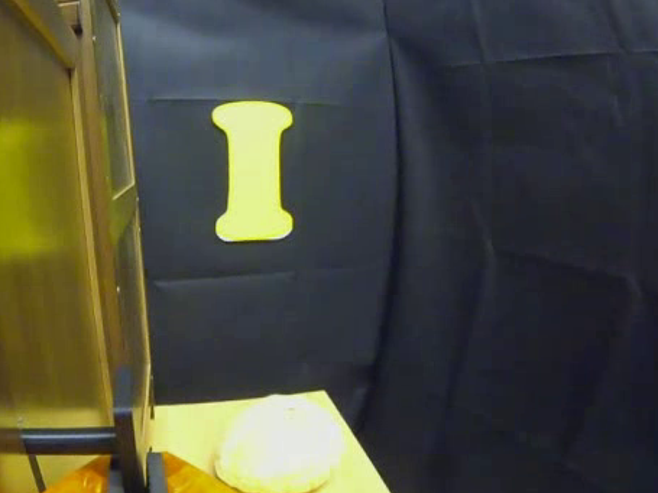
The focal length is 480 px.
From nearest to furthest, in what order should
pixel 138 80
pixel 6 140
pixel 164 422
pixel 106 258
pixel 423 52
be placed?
pixel 6 140
pixel 106 258
pixel 164 422
pixel 138 80
pixel 423 52

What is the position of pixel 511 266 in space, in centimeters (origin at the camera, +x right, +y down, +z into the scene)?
(35.7, 4.1, 84.4)

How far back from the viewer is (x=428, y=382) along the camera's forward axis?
3.244 ft

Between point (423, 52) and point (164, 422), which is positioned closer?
point (164, 422)

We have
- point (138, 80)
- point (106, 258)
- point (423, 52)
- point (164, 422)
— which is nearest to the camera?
point (106, 258)

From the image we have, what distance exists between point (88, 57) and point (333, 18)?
2.736 ft

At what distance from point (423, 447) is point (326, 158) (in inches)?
29.49

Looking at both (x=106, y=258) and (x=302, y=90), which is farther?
(x=302, y=90)

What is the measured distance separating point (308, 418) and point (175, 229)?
0.498 metres

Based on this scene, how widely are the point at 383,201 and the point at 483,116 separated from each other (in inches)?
12.53

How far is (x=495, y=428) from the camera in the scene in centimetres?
83.0

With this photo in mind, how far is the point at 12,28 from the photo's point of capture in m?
0.137

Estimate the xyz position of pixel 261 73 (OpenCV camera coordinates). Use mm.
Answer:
(-113, -396, 882)

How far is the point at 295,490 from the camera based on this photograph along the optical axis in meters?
0.439

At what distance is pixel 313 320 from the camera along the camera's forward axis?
1008 millimetres

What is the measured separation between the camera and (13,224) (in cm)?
14.1

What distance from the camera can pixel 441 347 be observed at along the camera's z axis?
3.182ft

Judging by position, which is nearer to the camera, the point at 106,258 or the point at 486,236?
the point at 106,258

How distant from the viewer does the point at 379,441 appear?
3.544 feet

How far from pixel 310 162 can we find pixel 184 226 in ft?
0.994

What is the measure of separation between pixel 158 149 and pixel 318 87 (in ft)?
1.260

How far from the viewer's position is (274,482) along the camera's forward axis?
42.8 centimetres

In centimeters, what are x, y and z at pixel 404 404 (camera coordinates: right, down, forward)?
(20.4, 40.1, 103.7)
